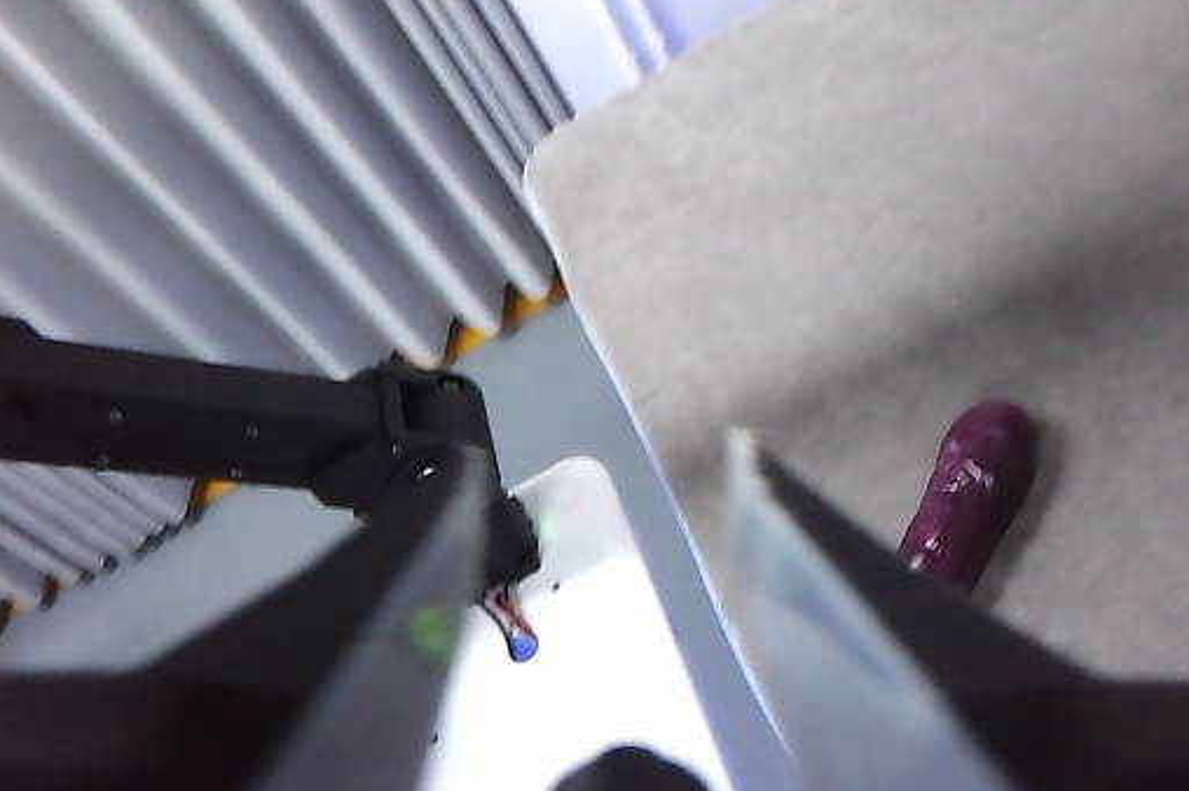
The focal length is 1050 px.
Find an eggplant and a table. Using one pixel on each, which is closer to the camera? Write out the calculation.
Eggplant: at (972, 490), depth ≈ 51.0 cm
Table: at (949, 202), depth ≈ 68.1 cm
Comparison: 51.0 < 68.1
Closer to the camera: eggplant
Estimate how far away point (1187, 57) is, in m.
0.68
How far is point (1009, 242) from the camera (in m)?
0.64
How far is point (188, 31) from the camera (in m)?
1.46
